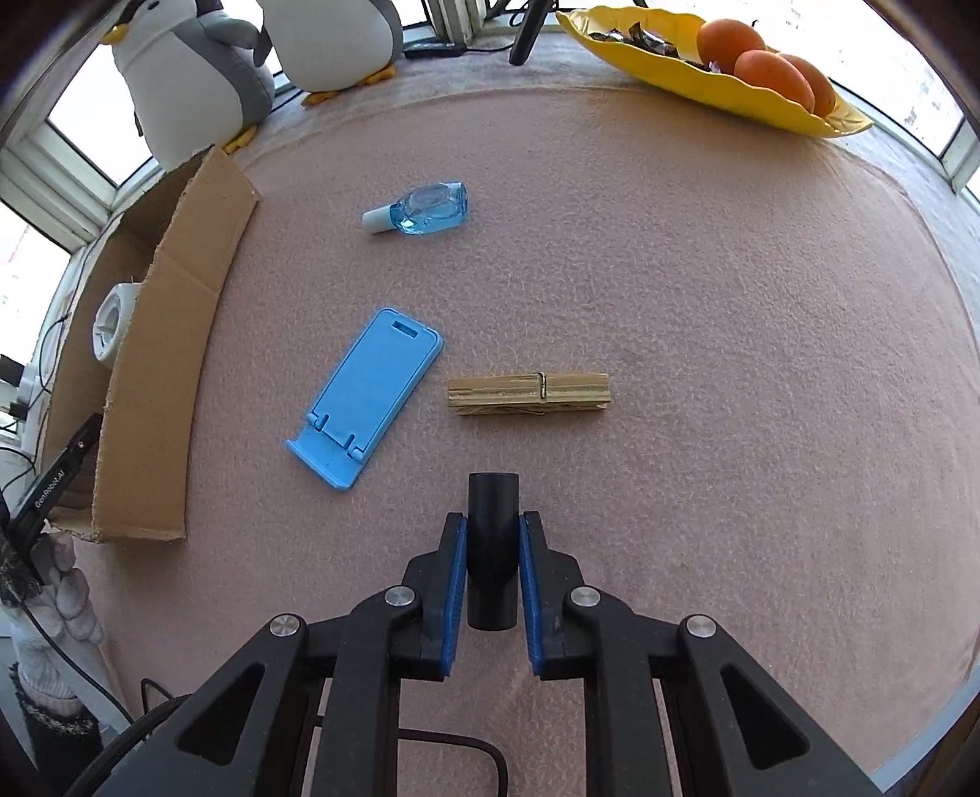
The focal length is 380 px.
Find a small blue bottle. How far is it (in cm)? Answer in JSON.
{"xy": [423, 209], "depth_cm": 16.1}
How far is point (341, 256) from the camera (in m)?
0.18
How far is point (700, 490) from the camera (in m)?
0.13
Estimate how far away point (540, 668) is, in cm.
6.5
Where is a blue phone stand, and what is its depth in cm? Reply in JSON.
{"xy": [368, 393], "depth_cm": 15.2}
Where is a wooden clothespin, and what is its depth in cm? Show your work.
Pixel: (528, 394)
Opposite edges: (447, 395), (609, 390)
Apparent span = sqrt((609 - 447)^2 + (395 - 390)^2) = 162 px
Actual span ≈ 5.9 cm
Distance = focal length * actual span / apparent span = 380 * 5.9 / 162 = 13.8 cm
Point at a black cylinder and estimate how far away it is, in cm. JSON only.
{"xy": [492, 540], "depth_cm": 11.3}
